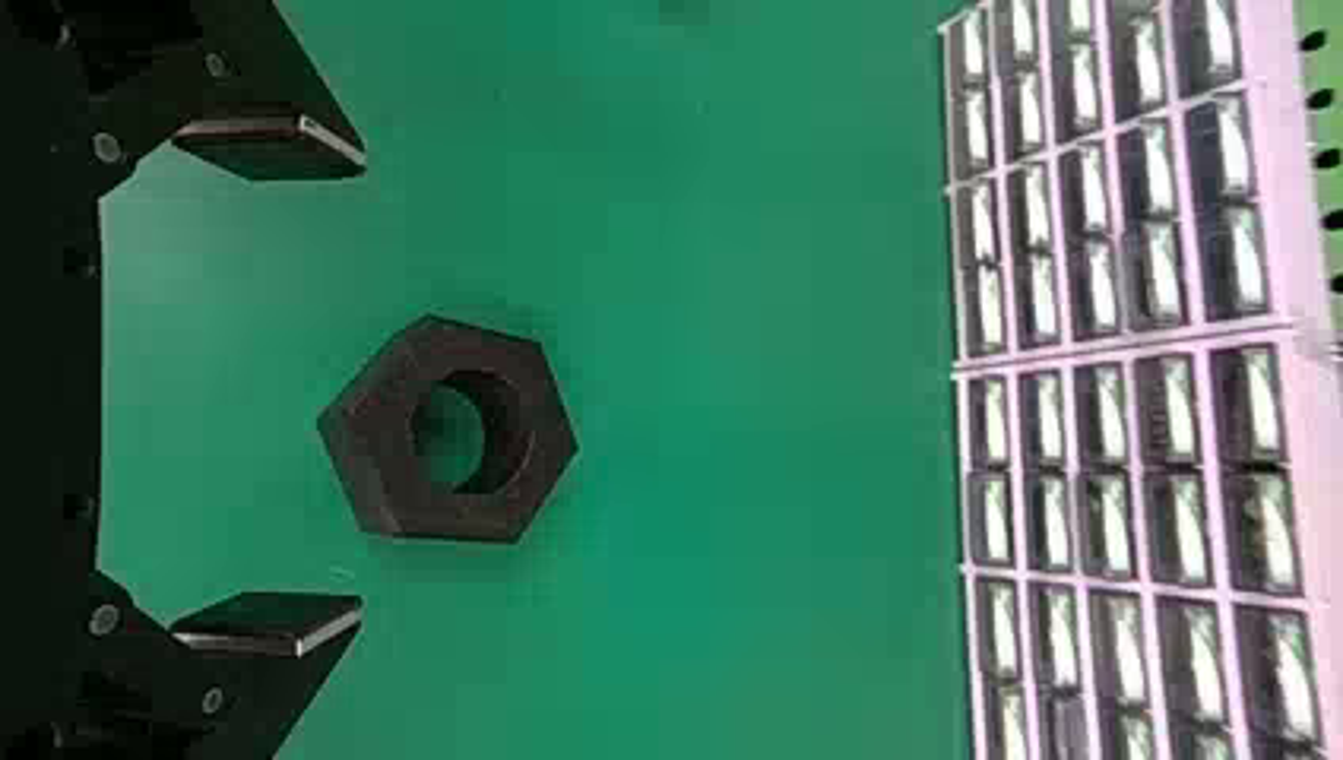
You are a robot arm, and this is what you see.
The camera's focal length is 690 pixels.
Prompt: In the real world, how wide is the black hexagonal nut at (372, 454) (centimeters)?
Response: Roughly 9.9 centimeters.

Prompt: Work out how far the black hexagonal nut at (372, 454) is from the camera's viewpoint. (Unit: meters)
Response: Maybe 0.248 meters.

